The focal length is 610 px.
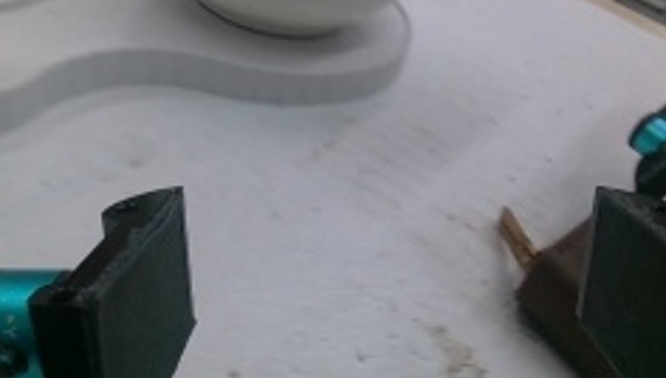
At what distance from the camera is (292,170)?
0.731ft

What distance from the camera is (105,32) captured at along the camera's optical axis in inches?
9.30

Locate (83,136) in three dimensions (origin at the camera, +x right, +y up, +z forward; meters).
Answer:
(-0.084, 0.017, 0.207)

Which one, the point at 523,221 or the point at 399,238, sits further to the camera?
the point at 523,221

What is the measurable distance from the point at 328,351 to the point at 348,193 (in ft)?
0.231

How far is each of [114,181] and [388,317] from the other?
0.095m

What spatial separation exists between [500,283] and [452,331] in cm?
3.2

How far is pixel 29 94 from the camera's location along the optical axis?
0.202 metres

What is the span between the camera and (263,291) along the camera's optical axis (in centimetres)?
17.5

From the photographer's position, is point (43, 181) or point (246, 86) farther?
point (246, 86)

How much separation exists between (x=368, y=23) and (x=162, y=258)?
0.793 ft

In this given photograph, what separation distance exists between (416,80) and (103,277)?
0.251 metres

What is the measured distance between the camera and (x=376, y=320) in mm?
179

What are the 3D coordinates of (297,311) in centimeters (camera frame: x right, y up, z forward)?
(-1.0, -3.5, 17.3)

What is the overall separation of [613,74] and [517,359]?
27.0cm

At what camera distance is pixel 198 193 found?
0.200m

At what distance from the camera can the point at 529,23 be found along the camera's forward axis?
419 mm

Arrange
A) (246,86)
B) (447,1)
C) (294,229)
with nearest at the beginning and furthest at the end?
1. (294,229)
2. (246,86)
3. (447,1)

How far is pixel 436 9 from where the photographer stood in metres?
0.388

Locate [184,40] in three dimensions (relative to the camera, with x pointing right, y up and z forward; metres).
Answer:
(-0.059, 0.058, 0.246)

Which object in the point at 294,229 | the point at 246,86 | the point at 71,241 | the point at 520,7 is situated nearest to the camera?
the point at 71,241

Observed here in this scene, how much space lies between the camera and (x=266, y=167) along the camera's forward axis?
0.721 feet

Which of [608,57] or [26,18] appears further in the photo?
[608,57]
